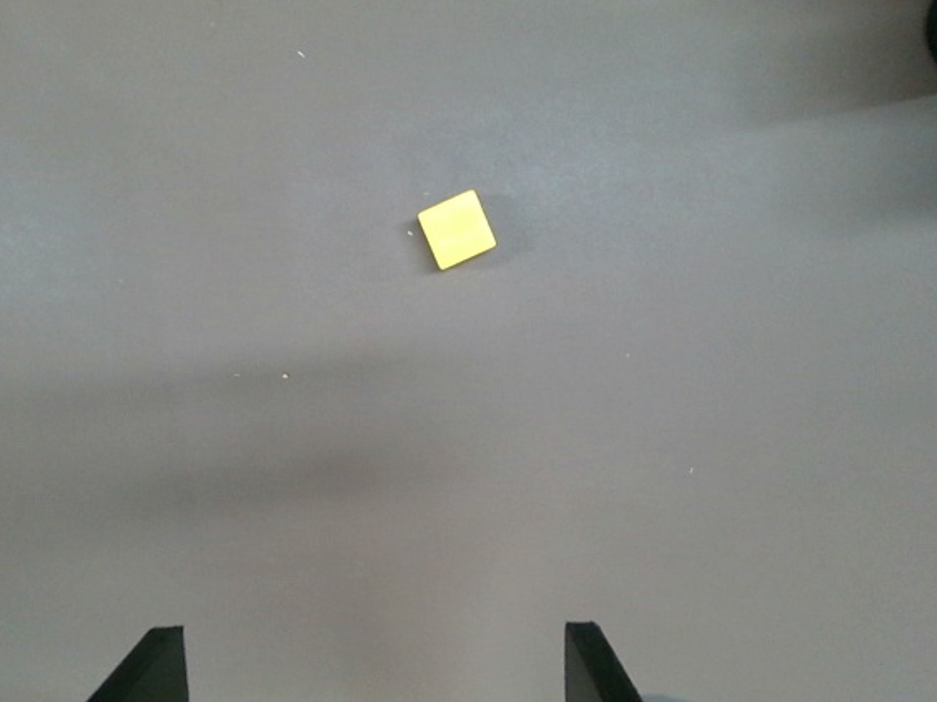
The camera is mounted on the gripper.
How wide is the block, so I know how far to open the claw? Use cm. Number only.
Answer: 5
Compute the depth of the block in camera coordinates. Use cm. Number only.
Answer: 52
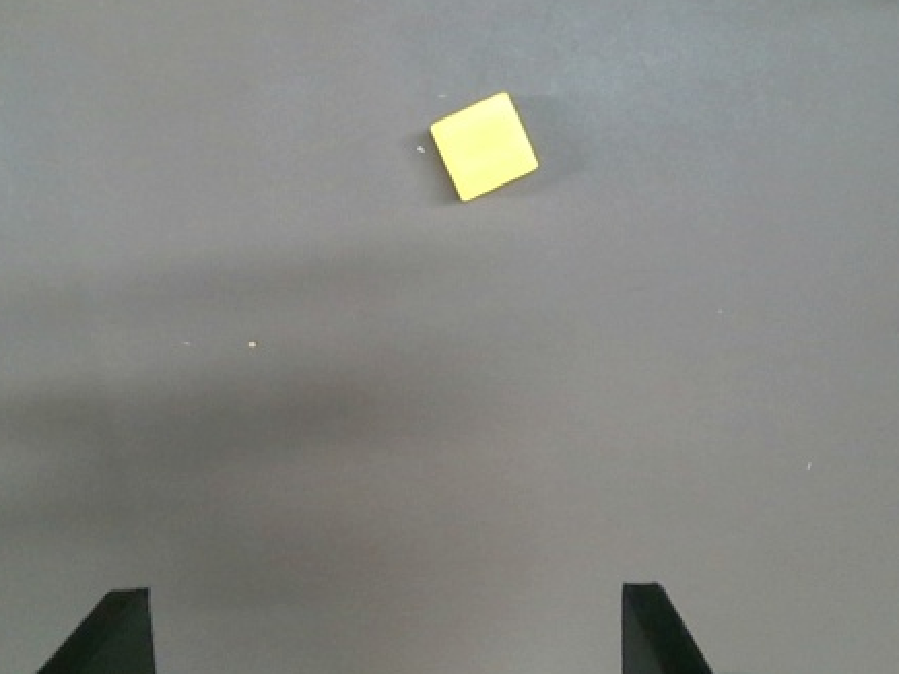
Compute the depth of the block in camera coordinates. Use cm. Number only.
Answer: 46
